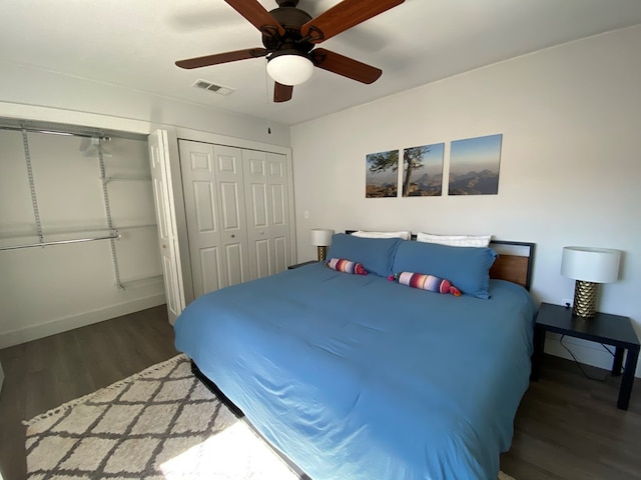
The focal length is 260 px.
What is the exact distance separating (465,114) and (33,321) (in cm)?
491

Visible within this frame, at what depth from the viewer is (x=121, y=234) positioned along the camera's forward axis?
3398 millimetres

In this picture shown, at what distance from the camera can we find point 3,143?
2615 millimetres

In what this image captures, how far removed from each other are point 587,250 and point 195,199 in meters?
3.75

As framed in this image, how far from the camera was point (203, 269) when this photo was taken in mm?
3289

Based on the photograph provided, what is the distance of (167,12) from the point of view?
1564 millimetres

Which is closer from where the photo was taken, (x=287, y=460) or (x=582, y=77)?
(x=287, y=460)

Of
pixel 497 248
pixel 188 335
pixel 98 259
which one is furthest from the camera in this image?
pixel 98 259

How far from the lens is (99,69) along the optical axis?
7.25 feet

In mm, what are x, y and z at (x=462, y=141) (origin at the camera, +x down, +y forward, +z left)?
(-944, 2531, -1356)

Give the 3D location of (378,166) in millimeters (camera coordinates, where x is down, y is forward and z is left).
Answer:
(-876, 3146, -685)

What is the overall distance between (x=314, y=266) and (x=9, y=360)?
2.94 m

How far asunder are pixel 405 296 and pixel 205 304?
1498 millimetres

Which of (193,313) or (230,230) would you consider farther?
(230,230)

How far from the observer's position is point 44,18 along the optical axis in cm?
159

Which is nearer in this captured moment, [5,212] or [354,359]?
[354,359]

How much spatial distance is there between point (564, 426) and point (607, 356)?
94 cm

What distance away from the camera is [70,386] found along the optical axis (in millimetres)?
2076

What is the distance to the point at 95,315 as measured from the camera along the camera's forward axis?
10.5ft

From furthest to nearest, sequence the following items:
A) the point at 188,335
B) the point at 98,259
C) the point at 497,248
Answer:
the point at 98,259 > the point at 497,248 > the point at 188,335

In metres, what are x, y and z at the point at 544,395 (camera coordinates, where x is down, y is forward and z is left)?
(1.10, 1.86, -1.58)

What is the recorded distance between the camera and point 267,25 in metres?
1.33

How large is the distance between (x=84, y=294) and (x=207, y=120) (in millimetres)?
2552
